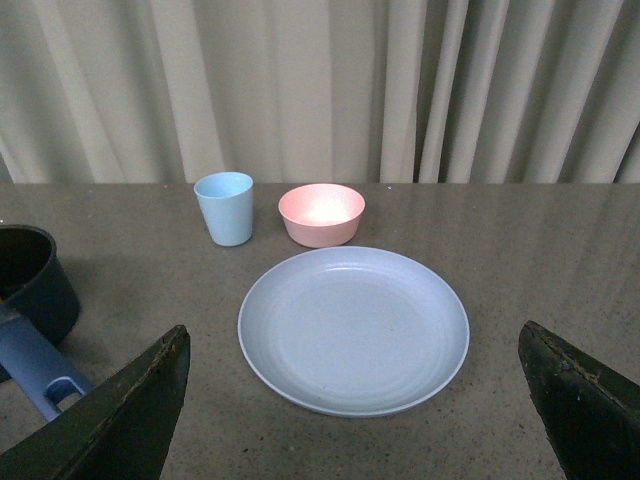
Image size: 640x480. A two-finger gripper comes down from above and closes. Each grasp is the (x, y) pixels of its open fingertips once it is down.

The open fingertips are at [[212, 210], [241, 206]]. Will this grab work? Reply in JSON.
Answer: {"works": false, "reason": "too_narrow"}

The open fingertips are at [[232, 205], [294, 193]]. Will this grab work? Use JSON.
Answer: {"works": false, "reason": "slips"}

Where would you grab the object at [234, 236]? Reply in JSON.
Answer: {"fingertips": [[192, 216], [261, 208]]}

